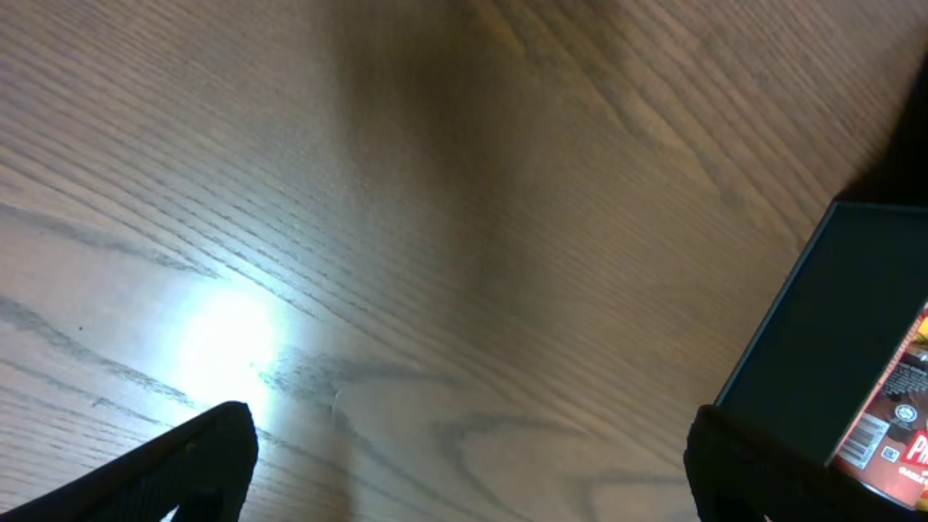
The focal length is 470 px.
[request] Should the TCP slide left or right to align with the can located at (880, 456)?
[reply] right
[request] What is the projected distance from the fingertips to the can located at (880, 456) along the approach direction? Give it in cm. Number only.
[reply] 15.7
